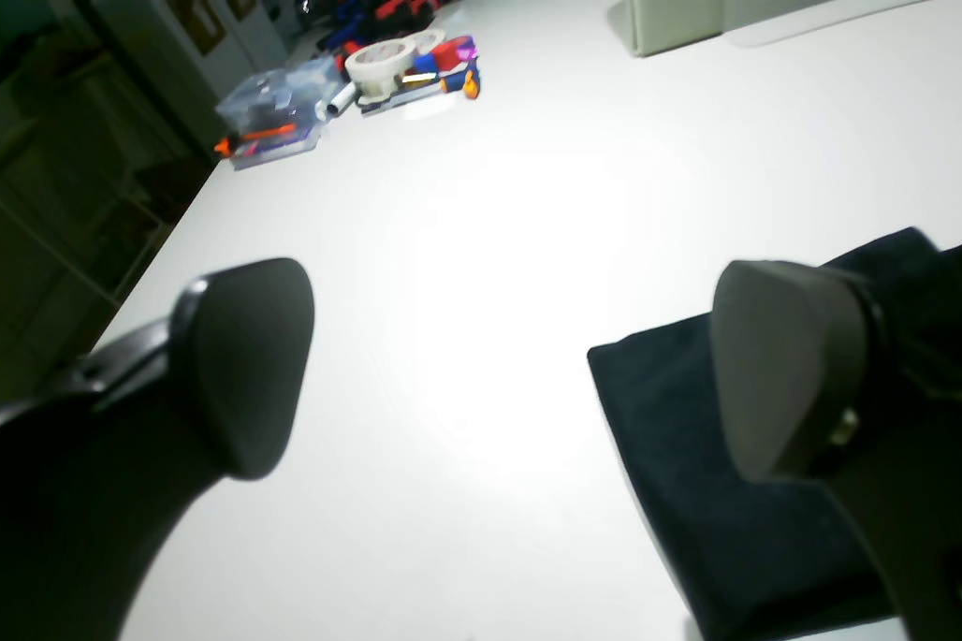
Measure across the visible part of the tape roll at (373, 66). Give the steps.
True size ≈ 10.2 cm
Opposite edges: (356, 82), (415, 52)
Size in the image = √((415 − 356)² + (82 − 52)²) = 66 px
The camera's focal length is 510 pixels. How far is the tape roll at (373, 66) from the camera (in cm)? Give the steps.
Depth = focal length × true size ÷ size in the image = 510 × 10.2 ÷ 66 = 78.8 cm
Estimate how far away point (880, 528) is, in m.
0.06
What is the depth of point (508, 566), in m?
0.27
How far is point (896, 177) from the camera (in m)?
0.37
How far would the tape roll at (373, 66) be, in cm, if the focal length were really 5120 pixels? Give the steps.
Depth = focal length × true size ÷ size in the image = 5120 × 10.2 ÷ 66 = 791.3 cm
